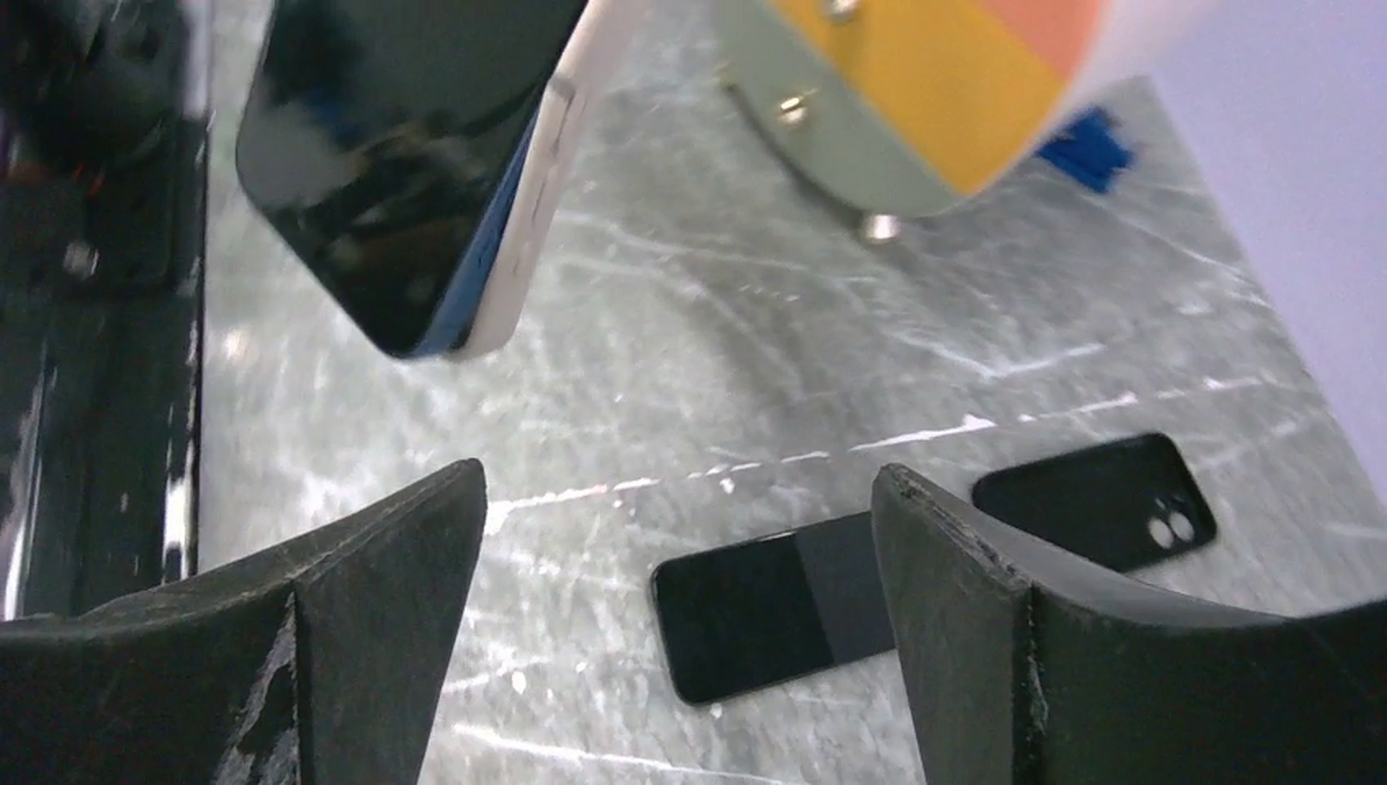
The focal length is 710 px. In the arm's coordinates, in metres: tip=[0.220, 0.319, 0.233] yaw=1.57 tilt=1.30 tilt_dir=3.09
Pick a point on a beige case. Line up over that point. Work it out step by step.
Beige case: at (532, 200)
Spot straight below the gripper: (606, 608)
Offset right in the image ≈ -0.033 m
Offset up in the image ≈ 0.036 m
Image right, in the arm's axes = (cos(yaw), sin(yaw)) = (cos(1.57), sin(1.57)) = (0.001, 1.000)
Image up, in the arm's axes = (-sin(yaw), cos(yaw)) = (-1.000, 0.001)
Move = offset right × image right + offset up × image up = -0.033 × (0.001, 1.000) + 0.036 × (-1.000, 0.001) = (-0.036, -0.033) m
Goal = tip + move = (0.220, 0.319) + (-0.036, -0.033) = (0.184, 0.286) m
Distance to move = √((-0.036)² + (-0.033)²) = 0.049 m
Lined up already (within 0.02 m)? 0.049 ≥ 0.02, so no
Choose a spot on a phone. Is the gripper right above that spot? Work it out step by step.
Phone: at (421, 98)
Spot straight below the gripper: (606, 608)
Offset right in the image ≈ -0.054 m
Offset up in the image ≈ 0.053 m
Image right, in the arm's axes = (cos(yaw), sin(yaw)) = (cos(1.57), sin(1.57)) = (0.001, 1.000)
Image up, in the arm's axes = (-sin(yaw), cos(yaw)) = (-1.000, 0.001)
Move = offset right × image right + offset up × image up = -0.054 × (0.001, 1.000) + 0.053 × (-1.000, 0.001) = (-0.053, -0.054) m
Goal = tip + move = (0.220, 0.319) + (-0.053, -0.054) = (0.167, 0.265) m
Distance to move = √((-0.053)² + (-0.054)²) = 0.076 m
Lined up (within 0.02 m)? 0.076 ≥ 0.02, so no
